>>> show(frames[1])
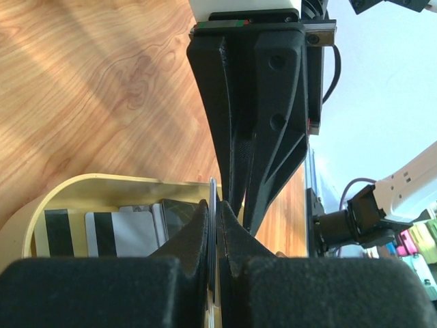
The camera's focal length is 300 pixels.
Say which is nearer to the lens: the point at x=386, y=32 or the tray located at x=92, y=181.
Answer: The tray located at x=92, y=181 is closer.
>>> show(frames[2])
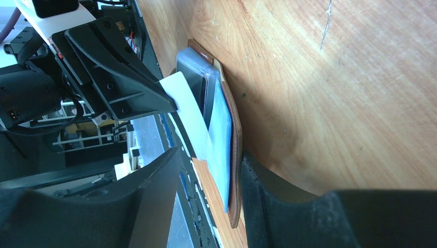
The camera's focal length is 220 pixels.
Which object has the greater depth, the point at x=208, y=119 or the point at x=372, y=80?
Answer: It would be the point at x=208, y=119.
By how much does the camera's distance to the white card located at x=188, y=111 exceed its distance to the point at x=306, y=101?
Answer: It's 0.092 m farther away.
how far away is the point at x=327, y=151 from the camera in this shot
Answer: About 0.108 m.
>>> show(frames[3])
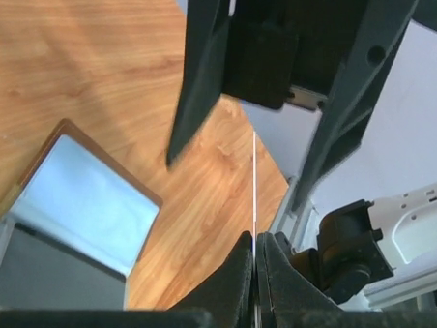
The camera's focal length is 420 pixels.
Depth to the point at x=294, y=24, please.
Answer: Its depth is about 0.224 m.
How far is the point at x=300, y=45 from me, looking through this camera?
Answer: Estimated at 0.230 m.
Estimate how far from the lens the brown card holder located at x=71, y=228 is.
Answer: About 0.282 m.
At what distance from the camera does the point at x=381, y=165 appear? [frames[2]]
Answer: Estimated at 0.087 m.
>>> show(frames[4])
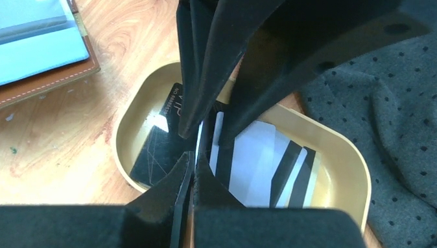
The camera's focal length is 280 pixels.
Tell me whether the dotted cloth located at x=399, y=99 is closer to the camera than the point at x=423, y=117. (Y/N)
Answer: N
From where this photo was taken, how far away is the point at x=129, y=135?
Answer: 0.211 m.
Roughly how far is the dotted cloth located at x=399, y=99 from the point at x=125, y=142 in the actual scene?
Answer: Roughly 0.255 m.
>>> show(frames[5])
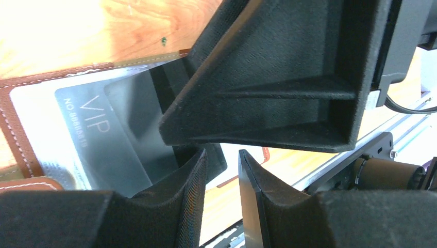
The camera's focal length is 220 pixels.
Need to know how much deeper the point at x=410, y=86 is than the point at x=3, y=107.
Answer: Close to 0.275 m.
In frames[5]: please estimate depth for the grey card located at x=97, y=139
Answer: 0.119 m from the camera.
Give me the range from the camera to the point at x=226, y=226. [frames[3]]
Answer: I'd say 0.484 m.
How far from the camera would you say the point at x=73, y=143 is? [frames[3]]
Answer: Roughly 0.294 m from the viewpoint.
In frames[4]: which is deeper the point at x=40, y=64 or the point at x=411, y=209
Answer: The point at x=411, y=209 is farther.
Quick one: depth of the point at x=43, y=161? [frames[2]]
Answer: Roughly 4.537 m.
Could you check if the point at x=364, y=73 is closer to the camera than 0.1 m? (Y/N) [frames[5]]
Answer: Y
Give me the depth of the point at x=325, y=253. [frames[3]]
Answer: Close to 0.433 m.
